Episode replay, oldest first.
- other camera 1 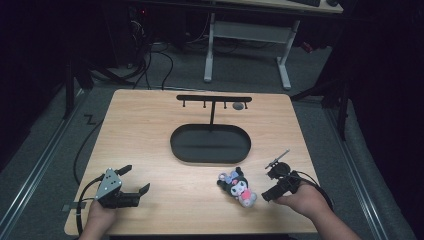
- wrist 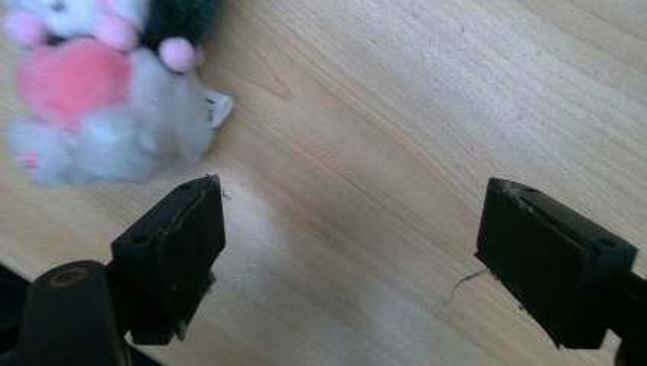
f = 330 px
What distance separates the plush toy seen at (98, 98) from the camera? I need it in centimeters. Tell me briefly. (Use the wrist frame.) About 8.8 cm.
